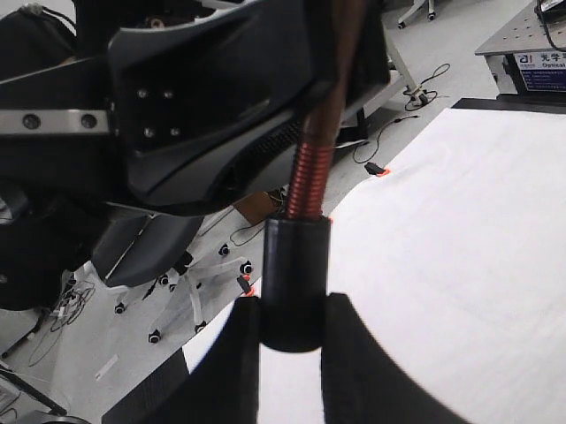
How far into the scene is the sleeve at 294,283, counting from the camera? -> 10.9 cm
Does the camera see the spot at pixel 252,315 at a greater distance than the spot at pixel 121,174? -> no
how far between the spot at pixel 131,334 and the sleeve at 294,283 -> 277.0 cm
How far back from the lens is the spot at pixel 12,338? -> 359.5 cm
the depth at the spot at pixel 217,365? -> 8.3 cm
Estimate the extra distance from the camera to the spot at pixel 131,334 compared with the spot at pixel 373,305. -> 207.9 cm
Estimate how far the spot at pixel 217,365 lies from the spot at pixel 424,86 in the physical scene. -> 304.8 cm
